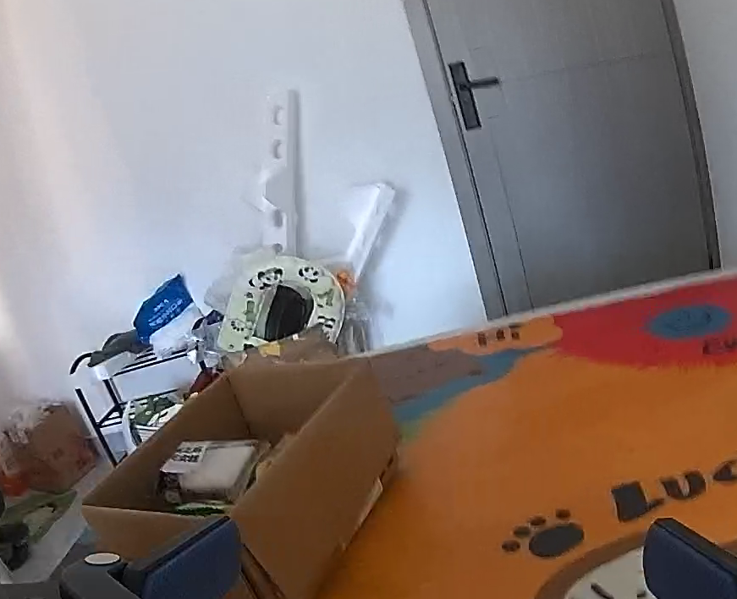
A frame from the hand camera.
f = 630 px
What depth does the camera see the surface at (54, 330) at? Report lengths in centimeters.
approx. 246.3 centimeters

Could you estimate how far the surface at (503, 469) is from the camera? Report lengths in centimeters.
approx. 45.4 centimeters

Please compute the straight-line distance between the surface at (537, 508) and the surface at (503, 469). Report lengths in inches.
approx. 2.3 inches

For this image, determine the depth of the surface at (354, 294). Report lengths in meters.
approx. 2.040 meters

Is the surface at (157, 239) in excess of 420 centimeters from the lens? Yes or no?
no

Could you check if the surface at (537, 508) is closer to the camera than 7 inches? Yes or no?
no

